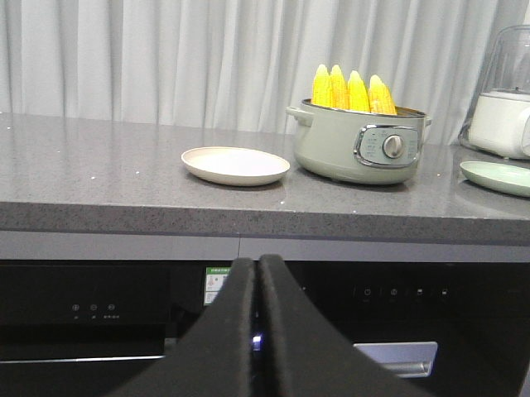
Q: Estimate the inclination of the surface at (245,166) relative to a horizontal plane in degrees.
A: Approximately 6°
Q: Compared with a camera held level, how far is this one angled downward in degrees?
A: Approximately 20°
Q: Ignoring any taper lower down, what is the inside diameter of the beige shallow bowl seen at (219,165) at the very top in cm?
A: Approximately 18.3cm
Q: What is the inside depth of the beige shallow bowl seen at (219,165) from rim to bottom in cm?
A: Approximately 2.1cm
